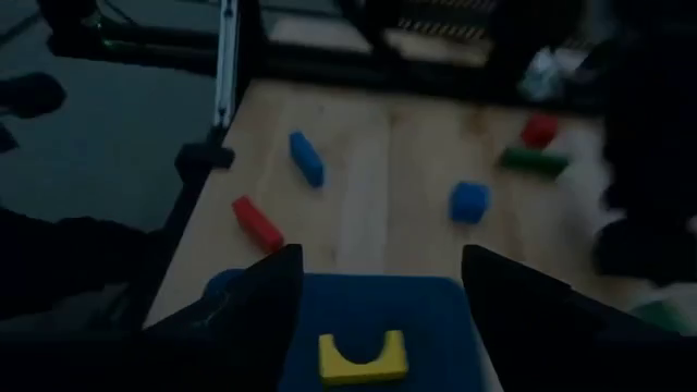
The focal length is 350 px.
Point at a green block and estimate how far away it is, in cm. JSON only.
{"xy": [534, 161], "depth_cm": 42.1}
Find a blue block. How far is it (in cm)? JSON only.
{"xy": [306, 158], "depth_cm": 37.8}
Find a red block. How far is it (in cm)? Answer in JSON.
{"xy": [538, 135], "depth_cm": 44.8}
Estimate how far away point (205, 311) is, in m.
0.065
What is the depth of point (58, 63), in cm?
48.7
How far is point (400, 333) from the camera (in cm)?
24.0
